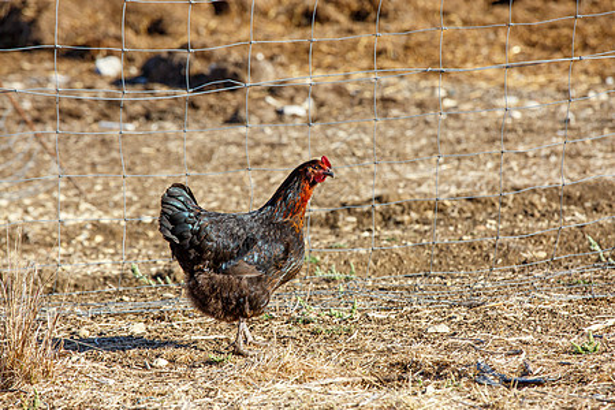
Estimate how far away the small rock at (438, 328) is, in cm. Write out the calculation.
Edge pixels: (426, 329), (450, 329)
True size ≈ 13.9 cm
Size in pixels = 450 - 426 = 24 px
Focal length ≈ 1360 px
Depth = focal length * true size / size in pixels = 1360 * 13.9 / 24 = 787.7 cm
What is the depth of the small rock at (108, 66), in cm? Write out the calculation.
Edge pixels: (95, 66), (122, 66)
True size ≈ 37.7 cm
Size in pixels = 122 - 95 = 27 px
Depth = focal length * true size / size in pixels = 1360 * 37.7 / 27 = 1899.0 cm
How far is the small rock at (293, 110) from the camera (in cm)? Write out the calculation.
Edge pixels: (276, 109), (307, 112)
True size ≈ 36.2 cm
Size in pixels = sqrt((307 - 276)^2 + (112 - 109)^2) = 31 px
Depth = focal length * true size / size in pixels = 1360 * 36.2 / 31 = 1588.1 cm
